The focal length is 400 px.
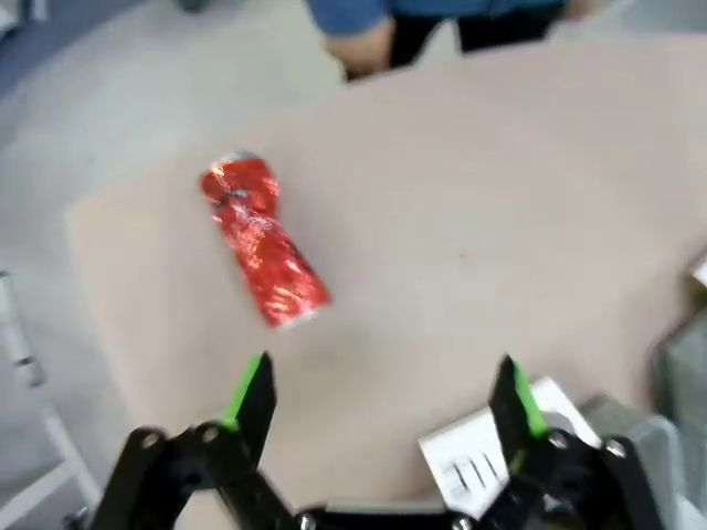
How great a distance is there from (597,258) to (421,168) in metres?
0.194

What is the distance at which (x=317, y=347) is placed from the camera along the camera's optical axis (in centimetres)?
31.7

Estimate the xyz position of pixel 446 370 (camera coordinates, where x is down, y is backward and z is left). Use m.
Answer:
(0.084, -0.324, -0.079)

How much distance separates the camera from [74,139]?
3.635ft

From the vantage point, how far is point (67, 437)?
3.564ft

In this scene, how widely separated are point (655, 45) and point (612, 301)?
0.367 m

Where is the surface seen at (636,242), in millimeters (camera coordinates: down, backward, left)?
(-30, -345, -296)

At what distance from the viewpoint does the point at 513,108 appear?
1.108ft

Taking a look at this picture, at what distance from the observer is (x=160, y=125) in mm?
1132

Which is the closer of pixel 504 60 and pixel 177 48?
pixel 504 60

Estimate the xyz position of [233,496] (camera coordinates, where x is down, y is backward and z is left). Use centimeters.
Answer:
(5.0, -7.6, 2.7)

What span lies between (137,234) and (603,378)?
457 millimetres

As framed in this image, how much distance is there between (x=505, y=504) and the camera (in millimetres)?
73

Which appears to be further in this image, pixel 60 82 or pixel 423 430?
pixel 60 82

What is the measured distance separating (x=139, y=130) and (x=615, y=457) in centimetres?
139.4

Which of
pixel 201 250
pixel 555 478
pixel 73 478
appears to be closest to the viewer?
pixel 555 478

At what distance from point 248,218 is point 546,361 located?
0.931ft

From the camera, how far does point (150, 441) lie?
0.293ft

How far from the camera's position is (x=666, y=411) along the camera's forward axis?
323 millimetres

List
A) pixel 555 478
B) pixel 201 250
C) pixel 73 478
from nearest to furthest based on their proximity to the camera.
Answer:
pixel 555 478 → pixel 201 250 → pixel 73 478

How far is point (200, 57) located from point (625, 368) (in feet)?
4.577

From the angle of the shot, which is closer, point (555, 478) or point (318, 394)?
point (555, 478)

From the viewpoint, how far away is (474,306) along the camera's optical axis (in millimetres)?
328
